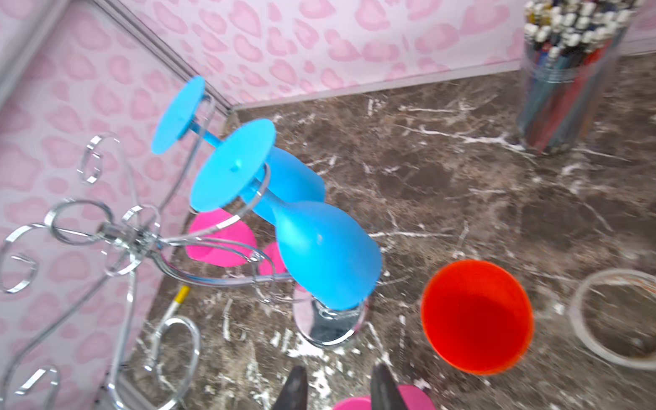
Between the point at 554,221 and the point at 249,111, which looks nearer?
the point at 554,221

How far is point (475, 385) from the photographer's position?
1.090ft

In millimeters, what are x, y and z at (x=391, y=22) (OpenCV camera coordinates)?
(111, -295, 503)

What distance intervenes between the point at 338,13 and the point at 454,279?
1.561 ft

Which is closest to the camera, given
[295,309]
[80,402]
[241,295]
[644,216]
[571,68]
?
[571,68]

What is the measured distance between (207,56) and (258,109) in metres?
0.16

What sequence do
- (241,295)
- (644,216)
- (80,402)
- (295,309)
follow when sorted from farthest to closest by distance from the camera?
(80,402), (241,295), (295,309), (644,216)

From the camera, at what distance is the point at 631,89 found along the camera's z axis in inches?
14.50

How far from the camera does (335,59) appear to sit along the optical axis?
0.62 m

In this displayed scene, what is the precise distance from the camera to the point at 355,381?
0.40 metres

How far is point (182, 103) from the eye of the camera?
263 mm

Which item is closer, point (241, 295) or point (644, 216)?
point (644, 216)

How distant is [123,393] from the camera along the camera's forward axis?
0.65 meters

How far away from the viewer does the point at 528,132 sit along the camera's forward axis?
379 millimetres

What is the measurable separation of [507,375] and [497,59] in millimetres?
469

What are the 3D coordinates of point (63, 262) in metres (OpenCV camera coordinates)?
(-0.582, 0.121, 0.636)

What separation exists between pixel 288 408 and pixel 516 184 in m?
0.43

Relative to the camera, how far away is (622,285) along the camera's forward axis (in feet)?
0.98

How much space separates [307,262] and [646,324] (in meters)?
0.36

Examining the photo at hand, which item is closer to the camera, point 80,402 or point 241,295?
point 241,295

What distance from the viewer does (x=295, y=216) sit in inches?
9.09

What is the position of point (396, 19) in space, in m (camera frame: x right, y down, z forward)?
(0.118, -0.296, 0.497)

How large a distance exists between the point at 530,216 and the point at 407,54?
35.4cm
